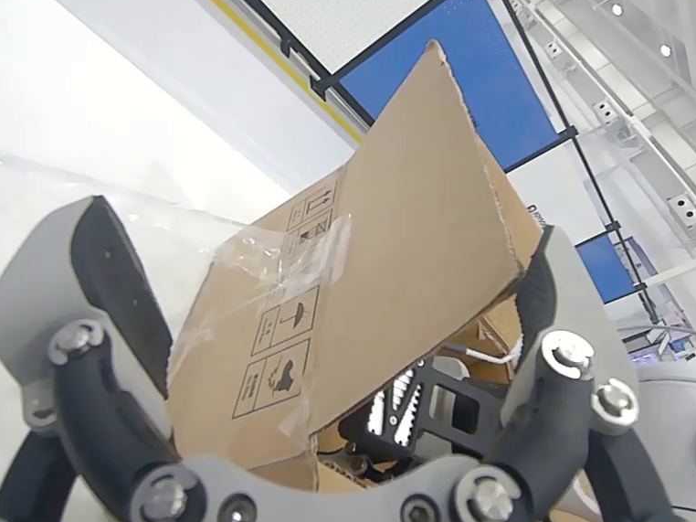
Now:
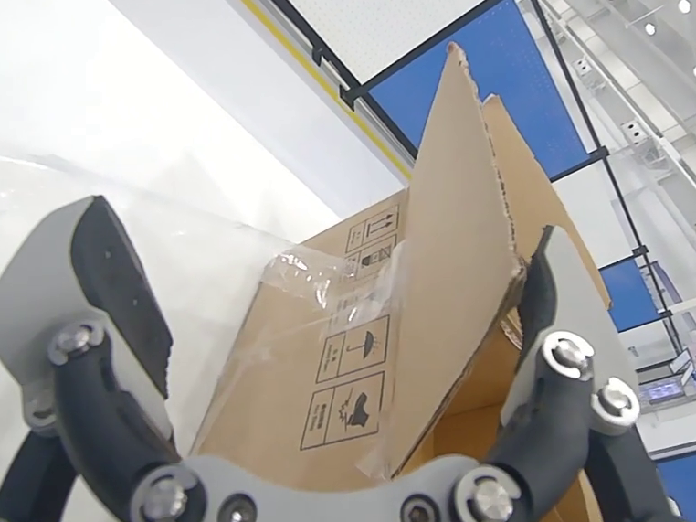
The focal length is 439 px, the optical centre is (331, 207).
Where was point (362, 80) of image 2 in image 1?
[332, 70]
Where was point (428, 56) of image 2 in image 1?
[396, 44]
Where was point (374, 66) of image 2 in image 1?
[343, 55]
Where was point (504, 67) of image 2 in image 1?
[471, 51]
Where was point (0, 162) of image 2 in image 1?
out of view
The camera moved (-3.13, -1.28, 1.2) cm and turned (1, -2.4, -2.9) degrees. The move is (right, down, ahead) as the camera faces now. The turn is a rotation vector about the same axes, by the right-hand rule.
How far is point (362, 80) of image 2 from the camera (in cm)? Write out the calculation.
Match in image 1: (332, 70)
Lens distortion: small
Corrected for the turn = (332, 70) rotated by (-1, 2.4, 2.9) degrees = (357, 79)
Disparity in x = 357 - 362 = -5 px, too small to triangulate
Depth ~ 255.3 cm
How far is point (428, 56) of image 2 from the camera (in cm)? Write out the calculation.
Match in image 1: (396, 44)
Lens distortion: small
Corrected for the turn = (396, 44) rotated by (-1, 2.4, 2.9) degrees = (422, 55)
Disparity in x = 422 - 428 = -6 px, too small to triangulate
Depth ~ 245.1 cm
